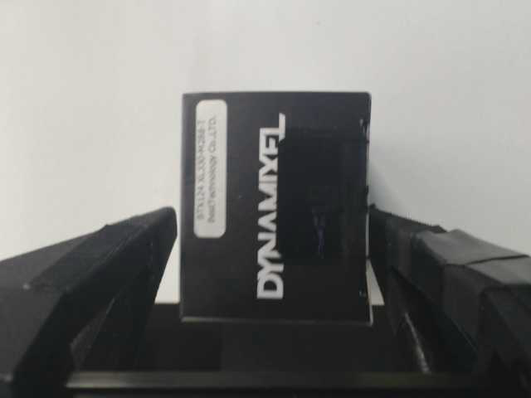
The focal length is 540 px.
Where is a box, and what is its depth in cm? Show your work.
Pixel: (232, 249)
Edge pixels: (275, 92), (275, 322)
Span in pixels = 322 − 92 = 230 px
True span ≈ 5.5 cm
Distance from the camera = focal length × true span / span in pixels = 540 × 5.5 / 230 = 12.9 cm
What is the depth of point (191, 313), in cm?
13.0
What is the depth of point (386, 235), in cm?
13.5
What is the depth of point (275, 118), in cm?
13.1
